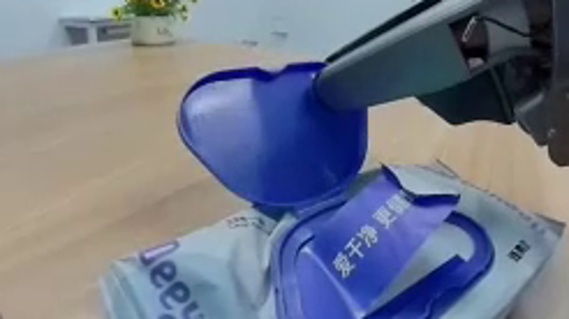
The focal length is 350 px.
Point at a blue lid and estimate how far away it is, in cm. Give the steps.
Position in the image: (257, 128)
Endpoints: (181, 135), (366, 135)
Apparent span = 366 - 181 = 185 px
True span: about 9.5 cm
Distance = focal length * true span / apparent span = 350 * 9.5 / 185 = 18.0 cm
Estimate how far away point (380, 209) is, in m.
0.147
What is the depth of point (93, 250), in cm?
16.6
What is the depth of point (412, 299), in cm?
11.5
